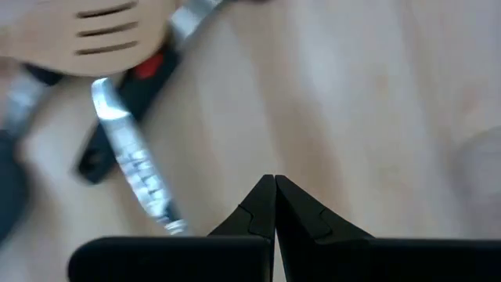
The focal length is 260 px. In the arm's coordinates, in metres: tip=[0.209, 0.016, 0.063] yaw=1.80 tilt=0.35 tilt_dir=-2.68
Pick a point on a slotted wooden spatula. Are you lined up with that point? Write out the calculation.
Slotted wooden spatula: at (81, 37)
Spot straight below the gripper: (274, 165)
Offset right in the picture ≈ -0.125 m
Offset up in the picture ≈ 0.085 m
Picture right, in the arm's axes = (cos(yaw), sin(yaw)) = (cos(1.80), sin(1.80)) = (-0.227, 0.974)
Picture up, in the arm's axes = (-sin(yaw), cos(yaw)) = (-0.974, -0.227)
Move = offset right × picture right + offset up × picture up = -0.125 × (-0.227, 0.974) + 0.085 × (-0.974, -0.227) = (-0.054, -0.141) m
Target = tip + move = (0.209, 0.016) + (-0.054, -0.141) = (0.155, -0.125) m
Length of the move = √((-0.054)² + (-0.141)²) = 0.151 m
Lined up (within 0.02 m)? 0.151 ≥ 0.02, so no
